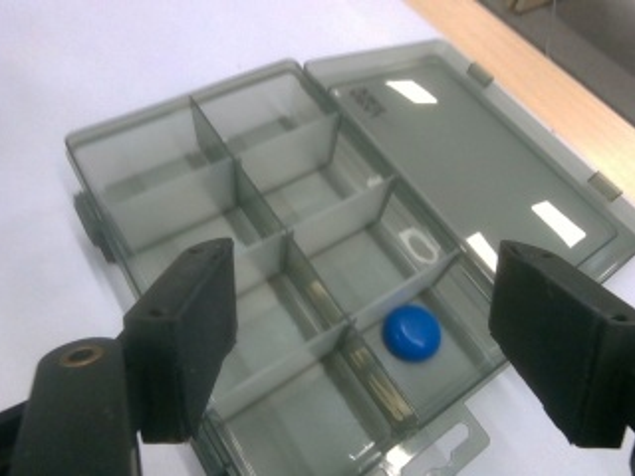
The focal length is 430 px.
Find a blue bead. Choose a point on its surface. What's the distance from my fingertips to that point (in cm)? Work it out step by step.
Where the fingertips would meet: pixel (358, 271), depth ≈ 11.2 cm
Blue bead: pixel (411, 332), depth ≈ 20.7 cm
Ahead = object depth − fingertip depth = 20.7 − 11.2 = 9.5 cm
Right of the fingertips ≈ 3.3 cm
Down from the fingertips ≈ 3.6 cm
Distance = √(ahead² + right² + down²) = √(9.5² + 3.3² + 3.6²) = 10.7 cm
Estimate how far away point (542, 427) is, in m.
0.20
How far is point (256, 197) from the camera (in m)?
0.20
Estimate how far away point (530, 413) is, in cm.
20.4
